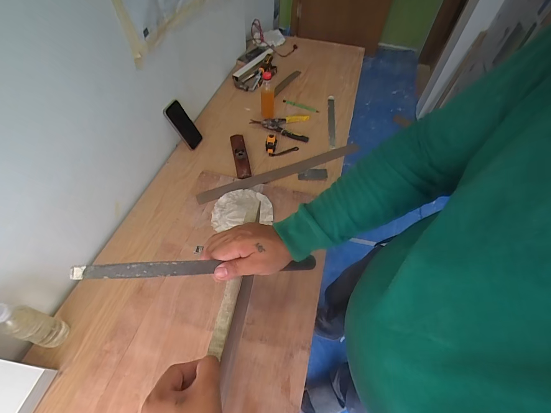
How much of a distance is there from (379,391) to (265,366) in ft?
1.288

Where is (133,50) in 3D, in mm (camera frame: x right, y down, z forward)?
(-370, -406, 730)

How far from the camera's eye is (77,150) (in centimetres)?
73.5

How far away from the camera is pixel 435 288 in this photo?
241mm

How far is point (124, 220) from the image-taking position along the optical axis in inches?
34.15

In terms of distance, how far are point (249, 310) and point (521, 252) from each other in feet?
1.947

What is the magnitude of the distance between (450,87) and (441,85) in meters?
0.058

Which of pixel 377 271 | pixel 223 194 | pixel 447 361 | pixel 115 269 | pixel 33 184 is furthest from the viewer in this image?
pixel 223 194

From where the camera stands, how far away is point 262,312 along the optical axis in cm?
68.0

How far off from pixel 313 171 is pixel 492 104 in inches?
28.26

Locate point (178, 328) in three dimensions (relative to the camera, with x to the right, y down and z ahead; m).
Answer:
(-0.231, 0.292, 0.668)

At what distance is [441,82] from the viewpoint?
5.689 ft

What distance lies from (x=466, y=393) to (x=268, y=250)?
234mm

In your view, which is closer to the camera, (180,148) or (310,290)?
(310,290)

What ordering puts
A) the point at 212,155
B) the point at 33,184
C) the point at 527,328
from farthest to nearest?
the point at 212,155 → the point at 33,184 → the point at 527,328

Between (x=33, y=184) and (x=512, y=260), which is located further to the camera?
(x=33, y=184)

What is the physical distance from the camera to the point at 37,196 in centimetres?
69.1

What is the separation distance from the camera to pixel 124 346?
63.9cm

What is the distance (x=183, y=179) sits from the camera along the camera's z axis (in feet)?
3.155

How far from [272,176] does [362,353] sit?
2.281 feet

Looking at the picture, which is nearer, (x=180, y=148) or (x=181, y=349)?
(x=181, y=349)

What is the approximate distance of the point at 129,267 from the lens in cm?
32.3

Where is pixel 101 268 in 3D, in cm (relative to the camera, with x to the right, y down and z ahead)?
(-19.2, 6.8, 30.9)
